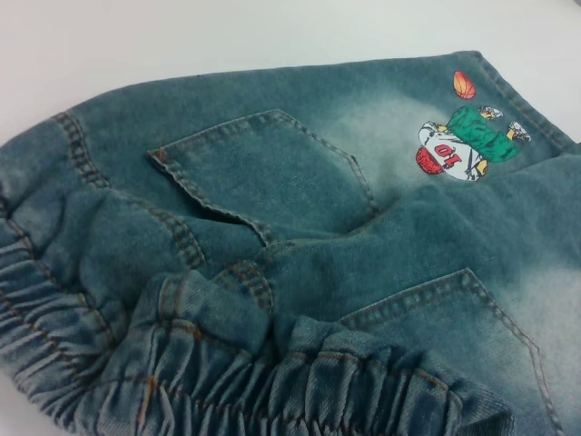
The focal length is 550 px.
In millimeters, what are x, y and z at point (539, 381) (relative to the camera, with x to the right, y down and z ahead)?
(145, 91, 318)

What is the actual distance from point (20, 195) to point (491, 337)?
25.9cm

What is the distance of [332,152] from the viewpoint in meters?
0.374

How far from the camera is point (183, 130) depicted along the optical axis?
31.3 centimetres

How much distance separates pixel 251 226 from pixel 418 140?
189 mm

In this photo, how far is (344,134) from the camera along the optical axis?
39.2 cm

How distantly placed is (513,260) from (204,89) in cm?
22.5

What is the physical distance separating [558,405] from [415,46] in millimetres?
349

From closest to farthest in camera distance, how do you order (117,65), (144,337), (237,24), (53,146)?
(144,337) < (53,146) < (117,65) < (237,24)

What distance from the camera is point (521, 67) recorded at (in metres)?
0.592

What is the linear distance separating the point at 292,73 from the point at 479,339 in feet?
0.709

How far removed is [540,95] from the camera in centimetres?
56.5

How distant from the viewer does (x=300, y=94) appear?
0.388 meters

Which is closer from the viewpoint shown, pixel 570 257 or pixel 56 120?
pixel 56 120

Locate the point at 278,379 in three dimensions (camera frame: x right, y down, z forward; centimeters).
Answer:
(-0.2, 6.5, 22.8)

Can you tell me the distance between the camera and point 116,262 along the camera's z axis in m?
0.245

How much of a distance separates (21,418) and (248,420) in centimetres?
8.6

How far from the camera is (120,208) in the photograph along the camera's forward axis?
0.849ft

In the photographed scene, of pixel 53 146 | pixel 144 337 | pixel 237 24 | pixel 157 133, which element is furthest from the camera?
pixel 237 24

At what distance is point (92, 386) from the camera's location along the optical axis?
0.218 m

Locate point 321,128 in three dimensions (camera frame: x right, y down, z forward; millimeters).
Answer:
(26, -64, 383)

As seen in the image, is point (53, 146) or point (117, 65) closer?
point (53, 146)

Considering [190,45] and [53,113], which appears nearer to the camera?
[53,113]
